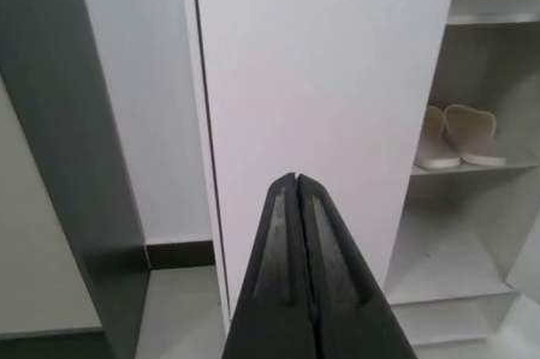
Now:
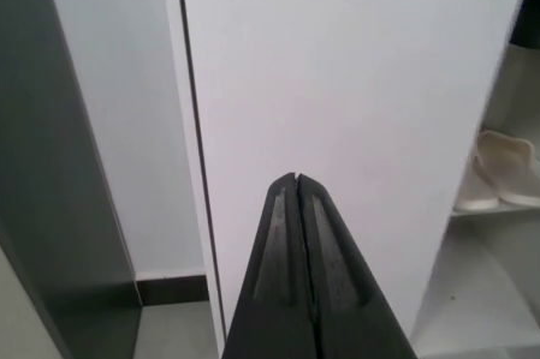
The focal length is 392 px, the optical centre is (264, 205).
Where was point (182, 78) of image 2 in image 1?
[192, 47]
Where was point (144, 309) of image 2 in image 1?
[153, 272]
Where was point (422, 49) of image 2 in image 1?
[380, 24]
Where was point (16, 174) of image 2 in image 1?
[54, 132]
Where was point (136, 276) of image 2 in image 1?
[146, 241]
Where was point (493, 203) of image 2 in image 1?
[455, 162]
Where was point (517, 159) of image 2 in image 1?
[480, 128]
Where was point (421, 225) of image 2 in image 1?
[389, 175]
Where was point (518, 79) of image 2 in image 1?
[485, 61]
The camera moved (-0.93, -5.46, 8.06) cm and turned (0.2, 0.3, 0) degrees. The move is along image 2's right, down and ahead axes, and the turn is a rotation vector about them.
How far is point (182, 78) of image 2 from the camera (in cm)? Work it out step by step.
In image 1: (192, 47)
Lens distortion: small
Without the rotation = (192, 47) rotated by (-0.2, -0.3, 0) degrees = (190, 48)
Parallax in y = 48 - 78 = -30 px
Pixels from centre = 48 - 205 = -157 px
Depth = (focal length * move down - pixels from centre * move ahead) / parallax = (392 * (-5.46) - (-157) * 8.06) / (-30) = (-2140.32 - (-1265.42)) / (-30) = -874.9 / (-30) = 29.2 cm
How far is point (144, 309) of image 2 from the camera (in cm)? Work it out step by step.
In image 1: (153, 272)
Lens distortion: small
Without the rotation = (153, 272) rotated by (-0.2, -0.3, 0) degrees = (151, 274)
Parallax in y = 274 - 309 = -35 px
Pixels from centre = 274 - 205 = 69 px
Depth = (focal length * move down - pixels from centre * move ahead) / parallax = (392 * (-5.46) - 69 * 8.06) / (-35) = (-2140.32 - 556.14) / (-35) = -2696.46 / (-35) = 77.0 cm
